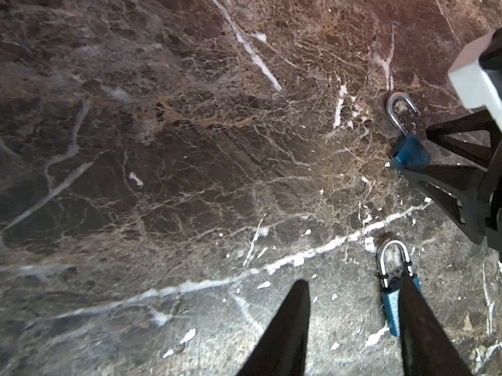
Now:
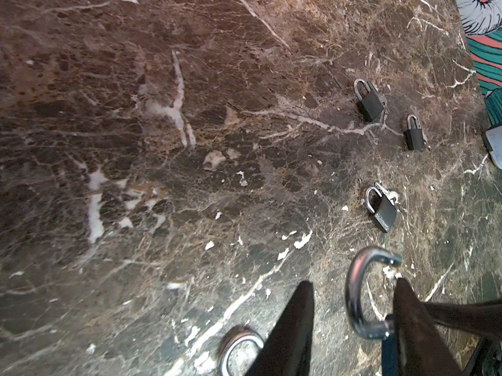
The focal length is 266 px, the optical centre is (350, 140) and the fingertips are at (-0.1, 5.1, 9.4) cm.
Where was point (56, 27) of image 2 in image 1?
out of view
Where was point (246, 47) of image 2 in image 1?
[433, 35]
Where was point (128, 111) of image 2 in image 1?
[364, 54]
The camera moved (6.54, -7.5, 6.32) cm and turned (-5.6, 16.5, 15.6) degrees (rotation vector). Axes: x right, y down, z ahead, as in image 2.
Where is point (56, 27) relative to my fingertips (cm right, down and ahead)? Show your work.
In image 1: out of view, so can't triangulate
Depth by eye: about 16.2 cm
Right of the camera: about -17.9 cm
Down from the camera: about -6.5 cm
From the fingertips = (right, down, depth) - fingertips = (-17.9, -6.5, 16.2) - (-0.1, 5.1, 9.4) = (-17.8, -11.6, 6.8) cm
Is that point where the fingertips would close? no
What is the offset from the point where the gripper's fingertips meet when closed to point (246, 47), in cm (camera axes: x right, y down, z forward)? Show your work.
In image 1: (433, 35)
Lens distortion: small
Corrected for the turn = (433, 35) rotated by (5.6, -16.5, -15.6) degrees = (322, -1)
Disparity in x = 322 - 246 = 76 px
Pixels from centre = 322 - 350 = -28 px
Depth = (focal length * move right - pixels from centre * move ahead) / disparity = (266 * 6.54 - (-28) * 6.32) / 76 = (1739.64 - (-176.96)) / 76 = 1916.6 / 76 = 25.2 cm
Right of the camera: about -9.8 cm
Down from the camera: about -8.3 cm
From the fingertips = (right, down, depth) - fingertips = (-9.8, -8.3, 25.2) - (-0.1, 5.1, 9.4) = (-9.7, -13.4, 15.8) cm
Is that point where the fingertips would close? no
